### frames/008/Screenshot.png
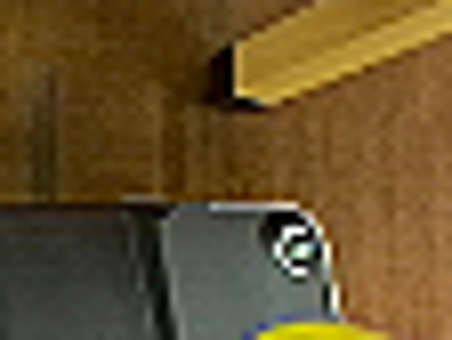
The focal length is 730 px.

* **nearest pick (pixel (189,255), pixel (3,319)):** pixel (3,319)
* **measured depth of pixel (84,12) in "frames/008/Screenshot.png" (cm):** 108.3
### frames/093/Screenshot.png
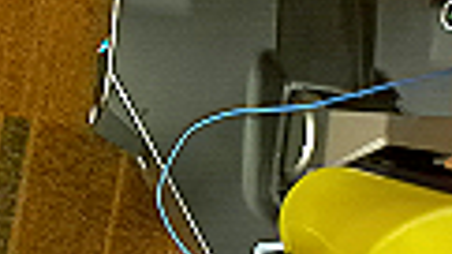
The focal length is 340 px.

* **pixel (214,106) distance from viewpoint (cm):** 45.9
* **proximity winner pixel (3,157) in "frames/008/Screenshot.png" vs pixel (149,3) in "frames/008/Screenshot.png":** pixel (3,157) in "frames/008/Screenshot.png"
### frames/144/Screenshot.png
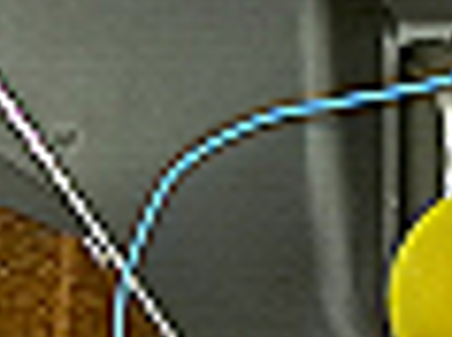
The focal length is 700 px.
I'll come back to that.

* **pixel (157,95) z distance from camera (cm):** 41.0
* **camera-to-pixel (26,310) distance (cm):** 71.7
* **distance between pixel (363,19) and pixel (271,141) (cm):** 9.3
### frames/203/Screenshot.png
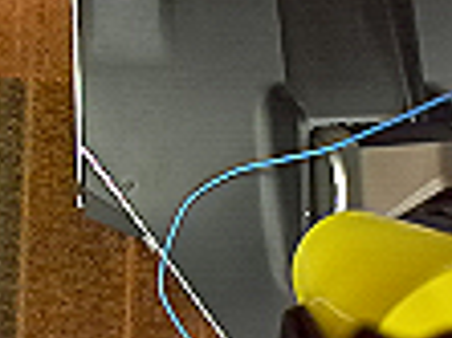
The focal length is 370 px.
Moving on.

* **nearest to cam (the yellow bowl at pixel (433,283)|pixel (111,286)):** yellow bowl at pixel (433,283)
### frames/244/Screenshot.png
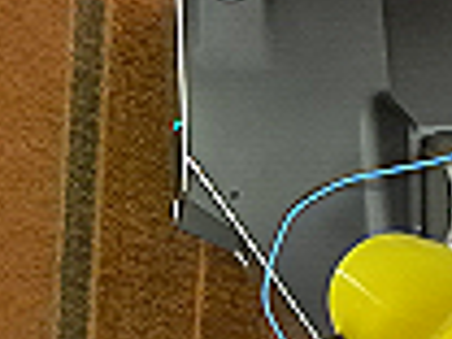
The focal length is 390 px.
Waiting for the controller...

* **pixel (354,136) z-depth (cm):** 42.2
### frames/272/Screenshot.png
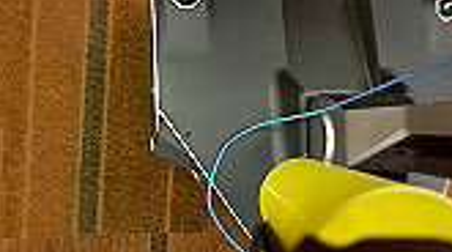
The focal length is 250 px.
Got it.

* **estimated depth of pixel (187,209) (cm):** 72.4
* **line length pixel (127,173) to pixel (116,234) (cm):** 16.9
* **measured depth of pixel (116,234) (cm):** 68.5
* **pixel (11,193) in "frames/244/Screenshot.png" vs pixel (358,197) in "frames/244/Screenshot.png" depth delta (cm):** 29.1
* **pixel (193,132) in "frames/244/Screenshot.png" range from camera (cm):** 42.5
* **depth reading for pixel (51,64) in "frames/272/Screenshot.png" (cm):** 64.0
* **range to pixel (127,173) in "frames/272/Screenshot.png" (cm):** 68.6
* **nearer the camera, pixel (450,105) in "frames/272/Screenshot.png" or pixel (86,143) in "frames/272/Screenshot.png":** pixel (450,105) in "frames/272/Screenshot.png"
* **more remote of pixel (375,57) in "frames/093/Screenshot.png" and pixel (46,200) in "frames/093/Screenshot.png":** pixel (46,200) in "frames/093/Screenshot.png"
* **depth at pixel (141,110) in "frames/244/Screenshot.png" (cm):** 71.2
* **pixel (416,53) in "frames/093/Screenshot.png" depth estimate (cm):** 60.7
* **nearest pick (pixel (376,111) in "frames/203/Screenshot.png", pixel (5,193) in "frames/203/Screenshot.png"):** pixel (376,111) in "frames/203/Screenshot.png"
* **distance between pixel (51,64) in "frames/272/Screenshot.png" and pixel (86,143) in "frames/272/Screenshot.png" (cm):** 22.2
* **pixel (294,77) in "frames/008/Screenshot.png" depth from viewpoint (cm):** 107.1
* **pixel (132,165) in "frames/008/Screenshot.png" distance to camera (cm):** 109.7
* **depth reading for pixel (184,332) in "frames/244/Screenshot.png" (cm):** 71.6
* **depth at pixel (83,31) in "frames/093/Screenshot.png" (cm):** 68.3
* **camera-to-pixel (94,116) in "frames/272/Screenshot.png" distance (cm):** 66.3
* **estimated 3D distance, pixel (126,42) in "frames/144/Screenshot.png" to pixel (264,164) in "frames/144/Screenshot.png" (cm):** 10.8
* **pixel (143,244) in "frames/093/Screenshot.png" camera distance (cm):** 77.3
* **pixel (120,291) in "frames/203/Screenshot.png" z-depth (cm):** 70.0
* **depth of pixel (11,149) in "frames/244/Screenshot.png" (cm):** 70.2
